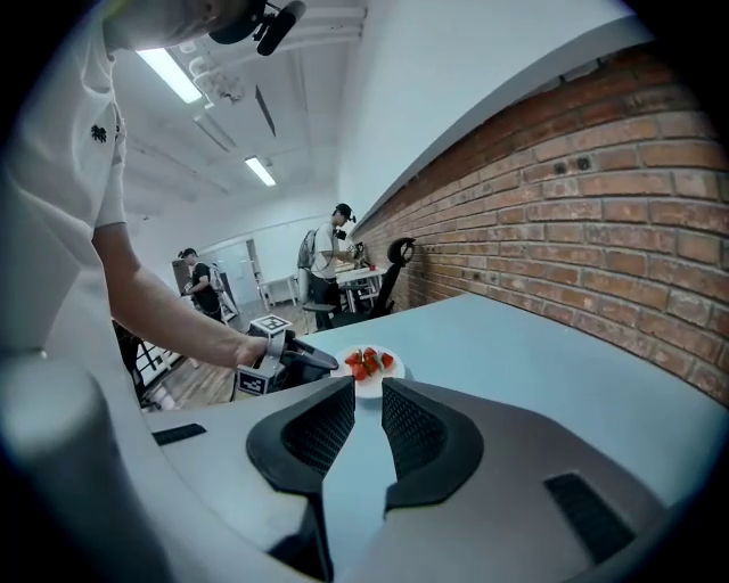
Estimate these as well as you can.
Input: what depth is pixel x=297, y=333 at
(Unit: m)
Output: 2.483 metres.
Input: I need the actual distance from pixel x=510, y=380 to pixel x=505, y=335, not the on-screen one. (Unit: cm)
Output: 17.7 centimetres.
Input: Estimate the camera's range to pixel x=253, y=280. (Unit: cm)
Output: 417.5 centimetres.
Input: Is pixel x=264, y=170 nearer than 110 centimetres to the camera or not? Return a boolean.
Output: False
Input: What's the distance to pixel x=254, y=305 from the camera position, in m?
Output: 4.203 metres.
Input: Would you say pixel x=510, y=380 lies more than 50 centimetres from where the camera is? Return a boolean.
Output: False
